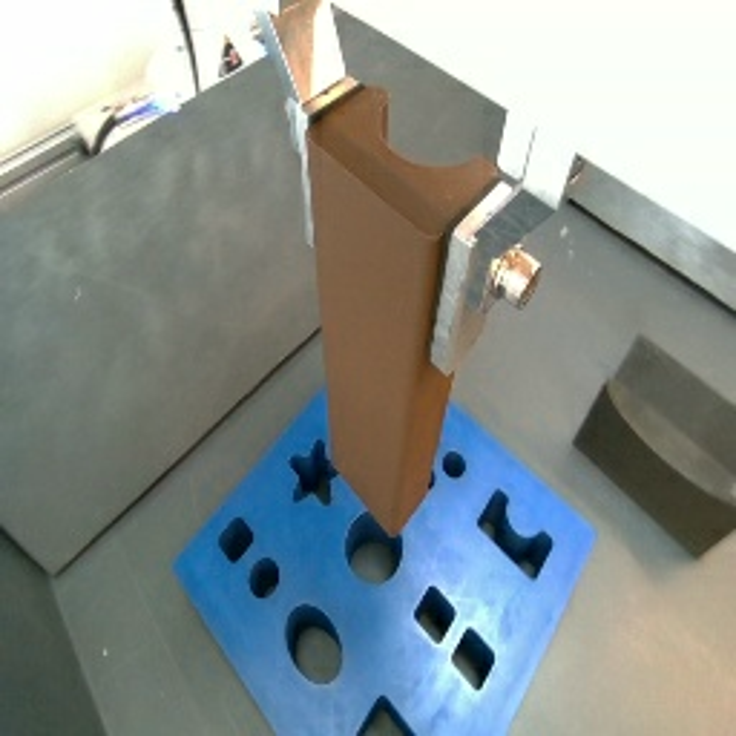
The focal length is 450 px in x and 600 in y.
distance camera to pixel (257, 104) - 16.8 inches
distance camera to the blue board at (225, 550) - 14.1 inches
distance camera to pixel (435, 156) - 22.7 inches
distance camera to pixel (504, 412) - 17.8 inches
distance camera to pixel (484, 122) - 23.9 inches
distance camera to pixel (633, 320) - 19.6 inches
